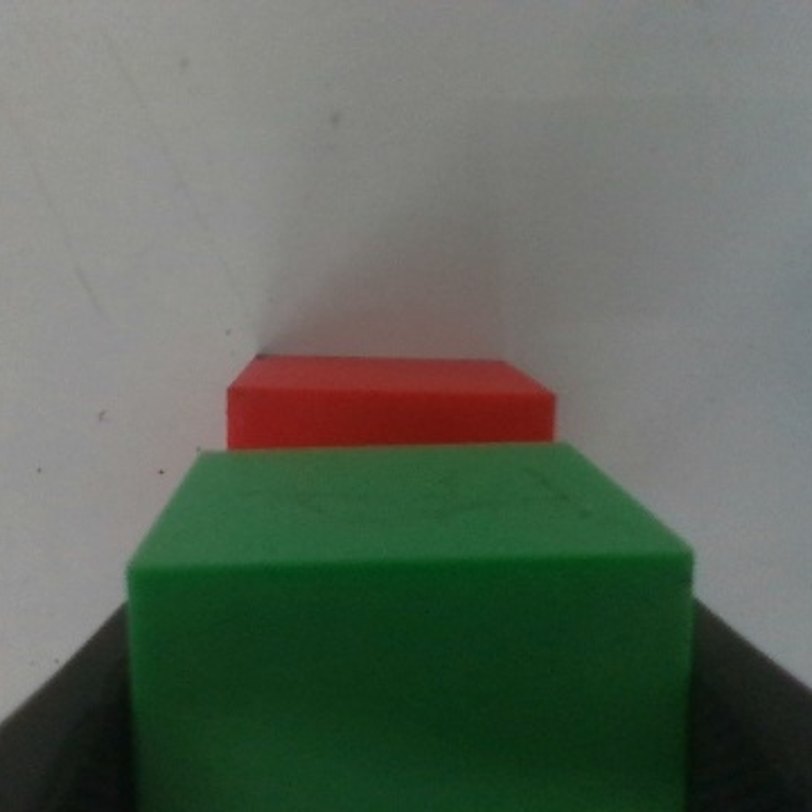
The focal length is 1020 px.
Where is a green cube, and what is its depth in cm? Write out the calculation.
Pixel: (411, 605)
Edge pixels: (131, 628), (689, 628)
Size in the image = 689 - 131 = 558 px
Real size ≈ 5.2 cm
Depth = focal length × real size / size in the image = 1020 × 5.2 / 558 = 9.5 cm
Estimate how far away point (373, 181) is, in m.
0.193
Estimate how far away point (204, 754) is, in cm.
9.4
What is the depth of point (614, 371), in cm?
19.9
